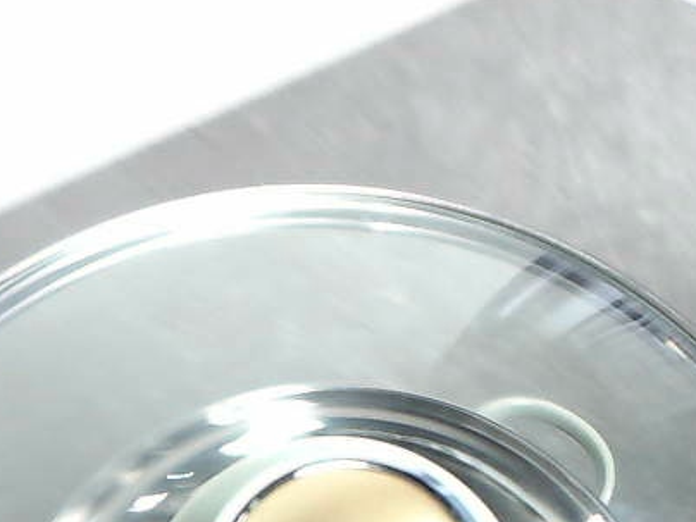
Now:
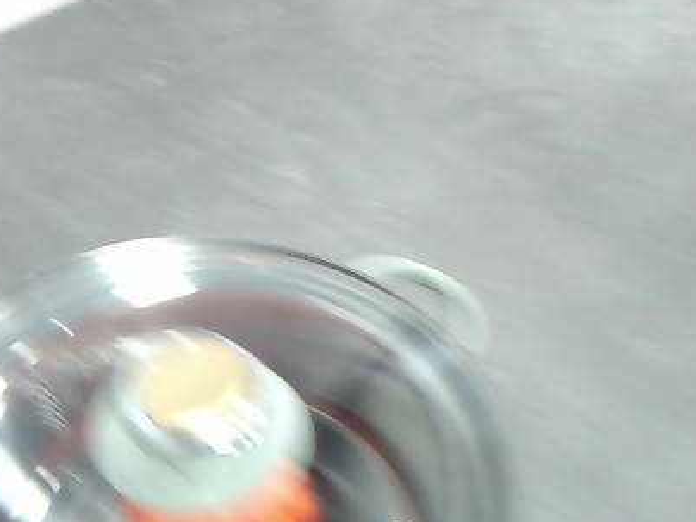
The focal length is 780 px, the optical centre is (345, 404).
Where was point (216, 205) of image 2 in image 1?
[328, 330]
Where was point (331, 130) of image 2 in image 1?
[442, 252]
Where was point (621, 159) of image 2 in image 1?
out of view
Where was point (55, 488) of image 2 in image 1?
out of view
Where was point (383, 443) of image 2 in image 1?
out of view
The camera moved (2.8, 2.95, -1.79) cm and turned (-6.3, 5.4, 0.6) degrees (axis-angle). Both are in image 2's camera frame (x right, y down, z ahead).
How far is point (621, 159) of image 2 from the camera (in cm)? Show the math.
Match in image 1: out of view, so can't triangulate
Depth by eye ≈ 62.0 cm
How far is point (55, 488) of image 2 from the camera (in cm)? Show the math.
Match in image 1: out of view, so can't triangulate
Depth by eye ≈ 35.5 cm
